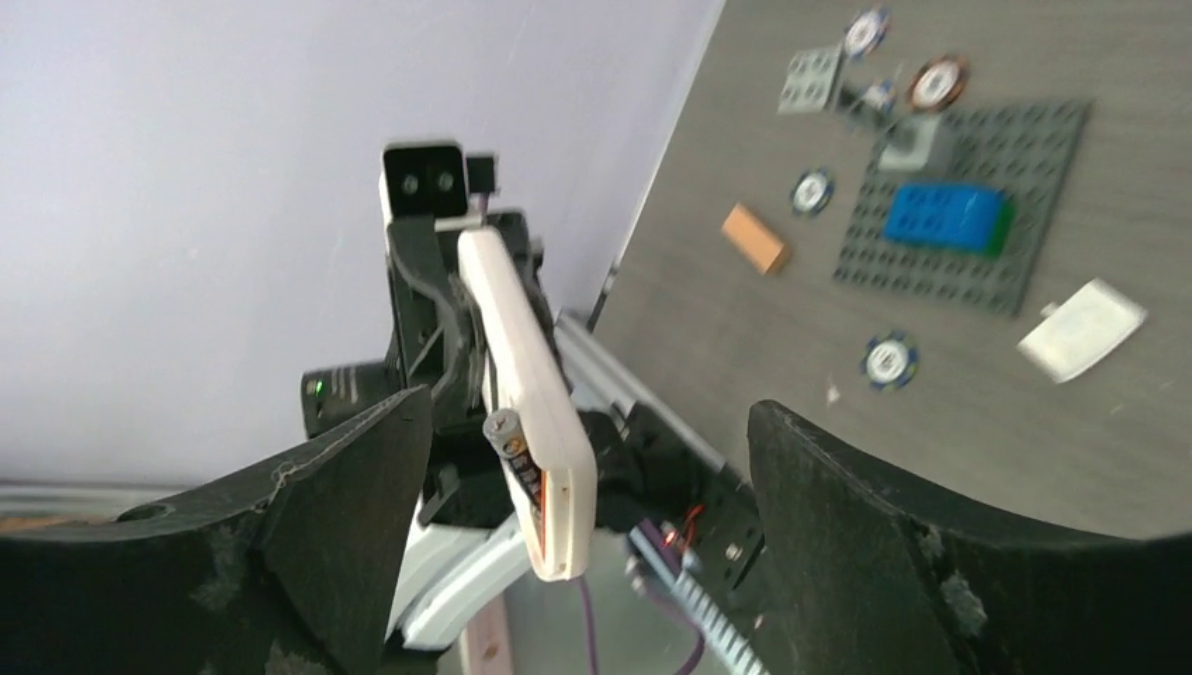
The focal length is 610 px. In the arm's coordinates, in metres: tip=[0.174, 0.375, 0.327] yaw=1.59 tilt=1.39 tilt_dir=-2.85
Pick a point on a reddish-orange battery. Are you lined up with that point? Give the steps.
Reddish-orange battery: pixel (525, 461)
Where the gripper would land if lowered straight down: (1097, 491)
Gap right in the picture: about -0.022 m
Gap up in the picture: about -0.011 m (measured parallel to the ground, though from here the point appears above the landing spot)
Picture right, in the arm's axes = (cos(yaw), sin(yaw)) = (cos(1.59), sin(1.59)) = (-0.019, 1.000)
Picture up, in the arm's axes = (-sin(yaw), cos(yaw)) = (-1.000, -0.019)
Move = gap right * picture right + gap up * picture up = -0.022 * (-0.019, 1.000) + (-0.011) * (-1.000, -0.019) = (0.011, -0.022) m
New position = tip + move = (0.174, 0.375) + (0.011, -0.022) = (0.185, 0.353) m
Distance to move = sqrt(0.011^2 + (-0.022)^2) = 0.025 m
Lined up (within 0.02 m)? 0.025 >= 0.02, so no
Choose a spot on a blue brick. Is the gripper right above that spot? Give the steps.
Blue brick: pixel (945, 214)
Where the gripper would land if lowered straight down: (1097, 491)
Gap right in the picture: about -0.018 m
Gap up in the picture: about 0.156 m
Picture right, in the arm's axes = (cos(yaw), sin(yaw)) = (cos(1.59), sin(1.59)) = (-0.019, 1.000)
Picture up, in the arm's axes = (-sin(yaw), cos(yaw)) = (-1.000, -0.019)
Move = gap right * picture right + gap up * picture up = -0.018 * (-0.019, 1.000) + 0.156 * (-1.000, -0.019) = (-0.156, -0.021) m
New position = tip + move = (0.174, 0.375) + (-0.156, -0.021) = (0.018, 0.354) m
Distance to move = sqrt((-0.156)^2 + (-0.021)^2) = 0.157 m
Lined up (within 0.02 m)? 0.157 >= 0.02, so no
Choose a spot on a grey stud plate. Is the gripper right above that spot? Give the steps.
Grey stud plate: pixel (1032, 153)
Where the gripper would land if lowered straight down: (1097, 491)
Gap right in the picture: about 0.021 m (measured parallel to the ground, though from here the point appears left of the landing spot)
Gap up in the picture: about 0.192 m
Picture right, in the arm's axes = (cos(yaw), sin(yaw)) = (cos(1.59), sin(1.59)) = (-0.019, 1.000)
Picture up, in the arm's axes = (-sin(yaw), cos(yaw)) = (-1.000, -0.019)
Move = gap right * picture right + gap up * picture up = 0.021 * (-0.019, 1.000) + 0.192 * (-1.000, -0.019) = (-0.192, 0.017) m
New position = tip + move = (0.174, 0.375) + (-0.192, 0.017) = (-0.018, 0.392) m
Distance to move = sqrt((-0.192)^2 + 0.017^2) = 0.193 m
Lined up (within 0.02 m)? 0.193 >= 0.02, so no
